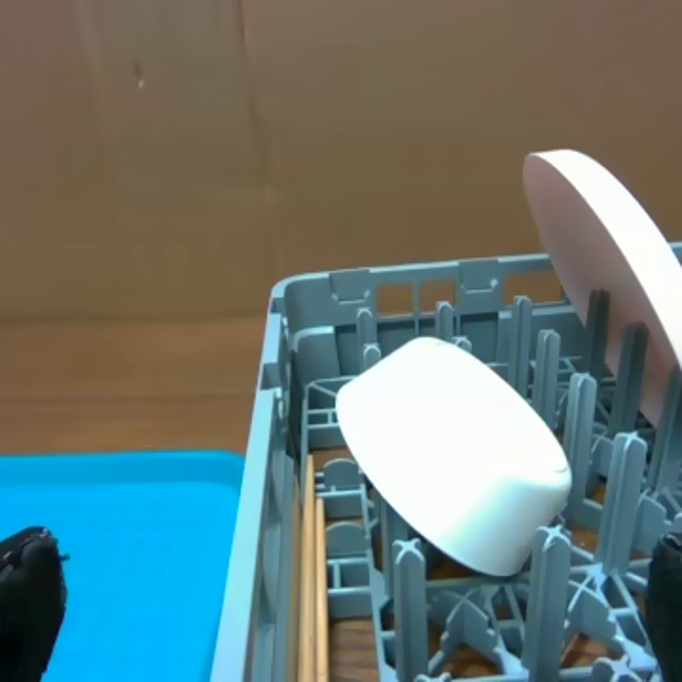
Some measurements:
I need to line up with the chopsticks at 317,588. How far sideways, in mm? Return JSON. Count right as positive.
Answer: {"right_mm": -17}
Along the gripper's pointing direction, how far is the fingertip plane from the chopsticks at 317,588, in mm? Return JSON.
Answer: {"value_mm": 140}
